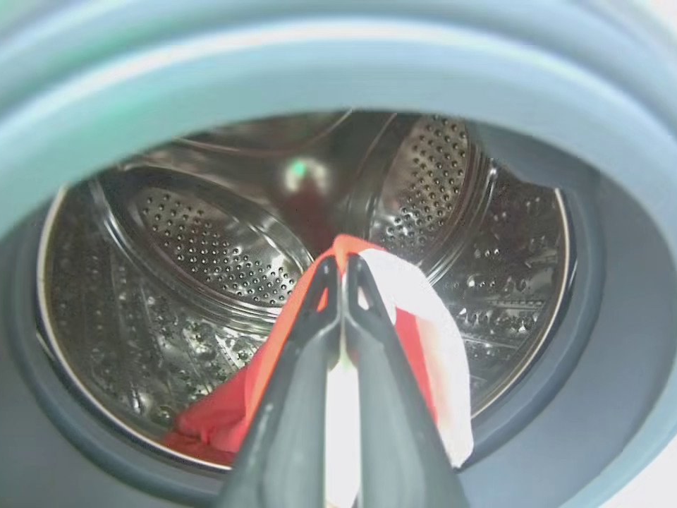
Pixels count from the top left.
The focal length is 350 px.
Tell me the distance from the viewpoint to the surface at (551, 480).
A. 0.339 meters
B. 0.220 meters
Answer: B
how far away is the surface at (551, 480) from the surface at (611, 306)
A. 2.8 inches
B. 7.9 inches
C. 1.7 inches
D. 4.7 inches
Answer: D
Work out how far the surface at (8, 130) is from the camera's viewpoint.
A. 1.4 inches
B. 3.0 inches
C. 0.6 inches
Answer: B
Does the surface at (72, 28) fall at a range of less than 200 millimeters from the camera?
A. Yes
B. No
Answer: A
